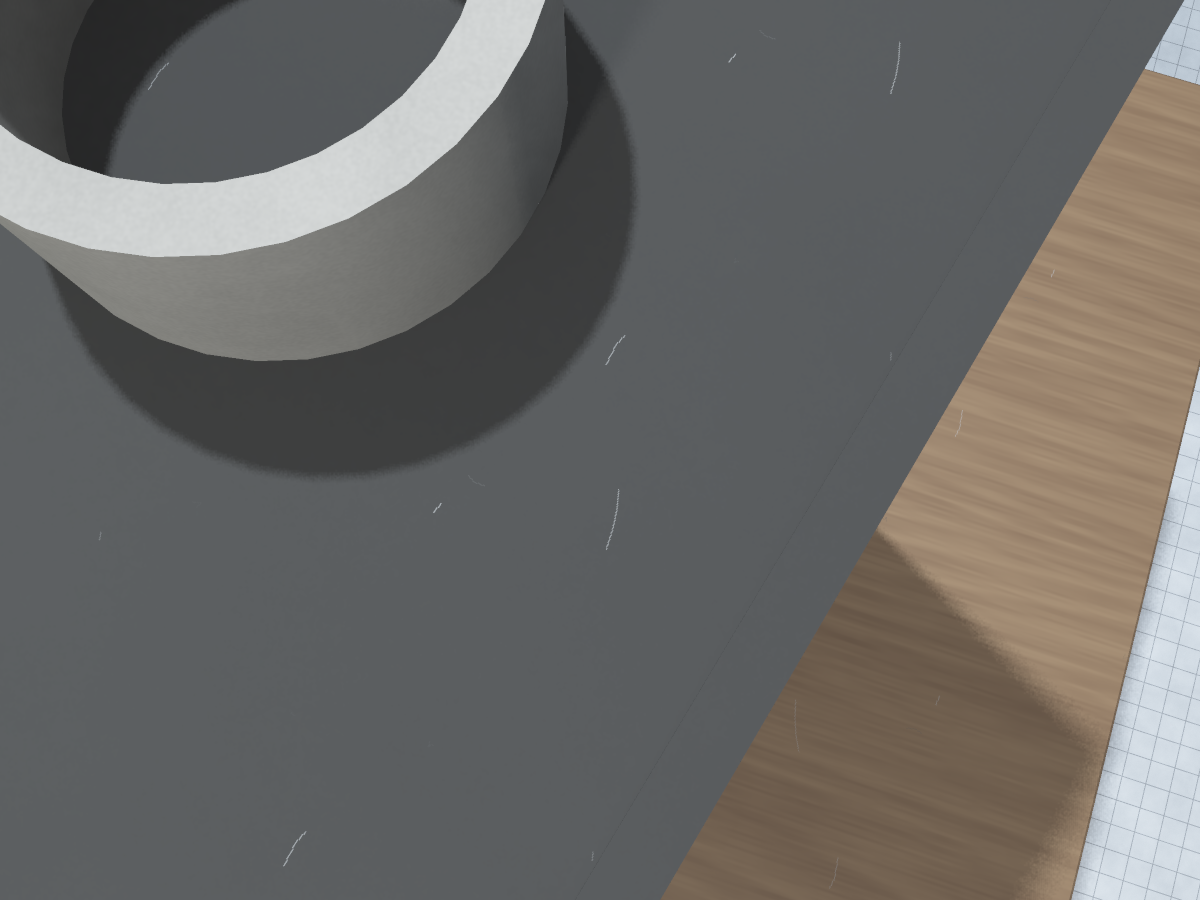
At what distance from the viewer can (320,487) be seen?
0.652ft

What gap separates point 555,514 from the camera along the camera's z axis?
198 mm

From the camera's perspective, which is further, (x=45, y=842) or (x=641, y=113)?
(x=641, y=113)

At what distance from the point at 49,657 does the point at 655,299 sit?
4.35 inches

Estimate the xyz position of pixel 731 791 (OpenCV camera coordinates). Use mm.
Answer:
(78, 203, 746)

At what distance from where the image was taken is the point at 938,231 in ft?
0.680

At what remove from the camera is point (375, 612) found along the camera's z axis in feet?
0.639

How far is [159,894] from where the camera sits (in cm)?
18.6

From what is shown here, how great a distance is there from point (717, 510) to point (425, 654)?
51mm

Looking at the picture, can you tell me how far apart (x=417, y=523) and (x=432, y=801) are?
4.2 centimetres

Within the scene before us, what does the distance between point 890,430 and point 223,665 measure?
111 mm

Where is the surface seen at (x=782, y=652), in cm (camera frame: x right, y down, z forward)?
(2.8, 3.1, 19.3)

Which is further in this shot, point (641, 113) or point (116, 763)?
point (641, 113)

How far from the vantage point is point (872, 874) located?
0.737m

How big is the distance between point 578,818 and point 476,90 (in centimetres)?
10.6

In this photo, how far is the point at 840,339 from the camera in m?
0.204

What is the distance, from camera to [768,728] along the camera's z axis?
29.67 inches

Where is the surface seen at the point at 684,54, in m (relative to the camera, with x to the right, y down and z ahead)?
(0.014, -0.067, 0.214)

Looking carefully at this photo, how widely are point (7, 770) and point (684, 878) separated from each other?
0.600 metres

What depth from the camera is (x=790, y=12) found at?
21.5cm
